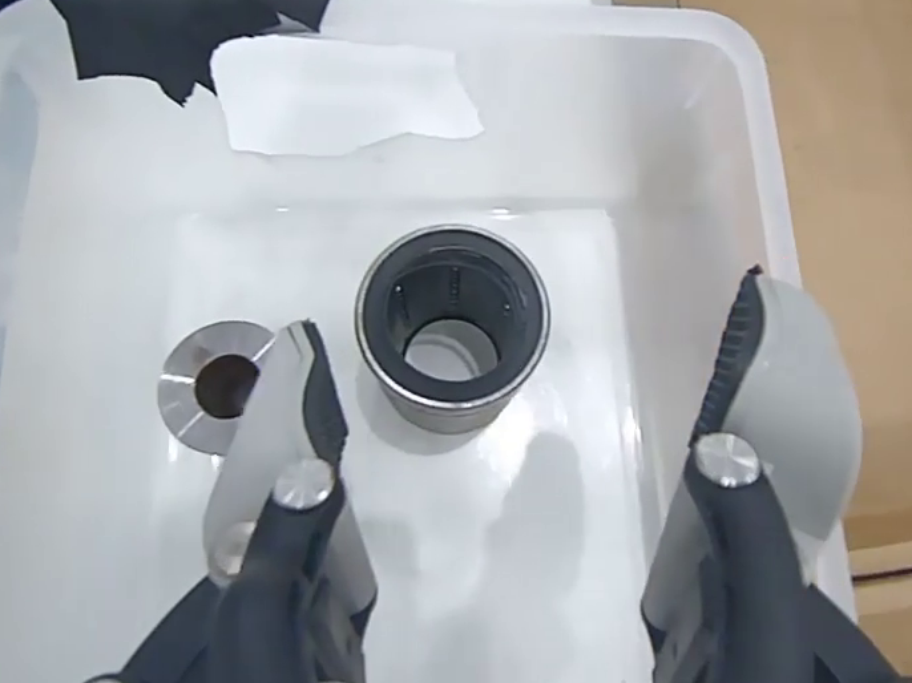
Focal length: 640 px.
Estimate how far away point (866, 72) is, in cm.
29.3
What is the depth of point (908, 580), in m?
0.167
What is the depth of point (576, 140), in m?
0.216
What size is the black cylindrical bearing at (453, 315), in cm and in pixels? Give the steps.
True size ≈ 5.2 cm
Endpoints: (388, 395), (511, 246)
Apparent size = √((511 − 388)² + (395 − 246)²) = 193 px
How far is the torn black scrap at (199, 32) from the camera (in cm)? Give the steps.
True size ≈ 6.3 cm
Endpoints: (72, 44), (320, 22)
Apparent size = √((320 − 72)² + (44 − 22)²) = 249 px
Depth = focal length × true size ÷ apparent size = 640 × 6.3 ÷ 249 = 16.2 cm
